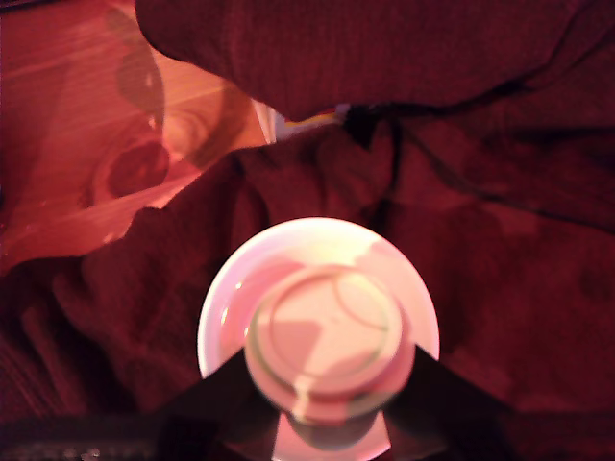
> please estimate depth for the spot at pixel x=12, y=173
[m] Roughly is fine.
Approximately 0.24 m
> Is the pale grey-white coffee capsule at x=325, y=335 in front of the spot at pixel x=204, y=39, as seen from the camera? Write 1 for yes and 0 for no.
1
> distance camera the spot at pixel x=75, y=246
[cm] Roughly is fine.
Approximately 23 cm
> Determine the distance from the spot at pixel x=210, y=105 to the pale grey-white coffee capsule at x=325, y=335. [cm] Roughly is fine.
Approximately 21 cm
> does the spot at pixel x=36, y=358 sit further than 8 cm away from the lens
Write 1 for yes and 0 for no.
1
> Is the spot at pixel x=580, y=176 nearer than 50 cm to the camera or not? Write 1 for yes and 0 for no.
1
